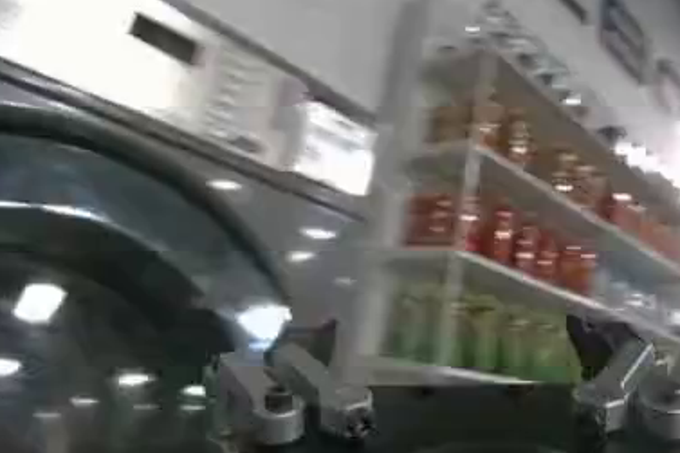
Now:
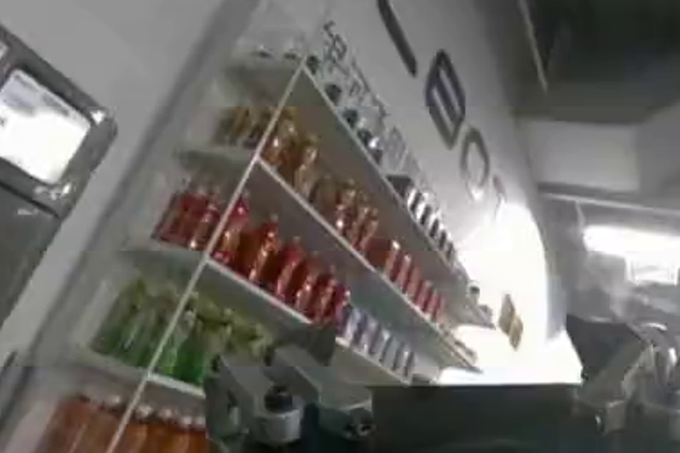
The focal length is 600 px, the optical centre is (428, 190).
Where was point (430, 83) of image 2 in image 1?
[603, 25]
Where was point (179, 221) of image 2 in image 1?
[417, 224]
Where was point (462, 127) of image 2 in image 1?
[647, 60]
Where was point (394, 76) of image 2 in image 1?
[566, 29]
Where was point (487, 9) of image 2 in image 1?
out of view
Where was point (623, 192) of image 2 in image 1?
out of view
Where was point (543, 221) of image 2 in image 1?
out of view
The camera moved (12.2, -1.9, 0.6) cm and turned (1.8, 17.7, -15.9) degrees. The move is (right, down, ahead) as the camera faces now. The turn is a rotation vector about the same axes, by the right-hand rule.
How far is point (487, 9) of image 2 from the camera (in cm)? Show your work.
In image 1: out of view, so can't triangulate
Depth ~ 419.4 cm
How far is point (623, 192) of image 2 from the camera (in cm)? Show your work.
In image 1: out of view, so can't triangulate
Depth ~ 576.8 cm
